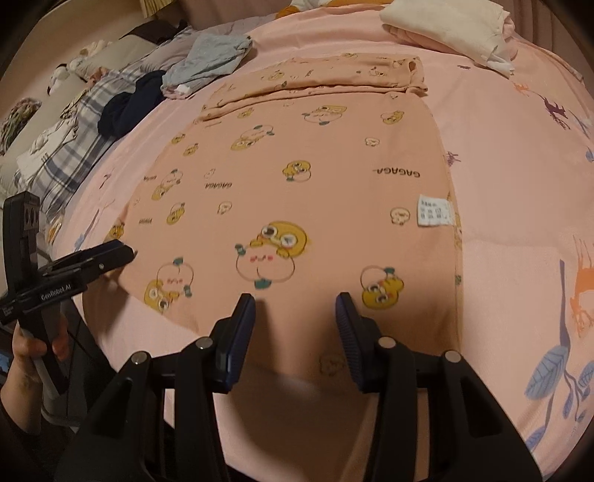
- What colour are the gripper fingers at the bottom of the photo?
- The gripper fingers are black.
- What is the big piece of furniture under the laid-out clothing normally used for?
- Sleeping on
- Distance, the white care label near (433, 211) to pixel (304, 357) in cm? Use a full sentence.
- Between the white care label near (433, 211) and pixel (304, 357), the distance is 11.4 cm.
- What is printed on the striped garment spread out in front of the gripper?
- The garment spread out in front of the gripper isn't striped; it has cartoon characters and lettering printed on it.
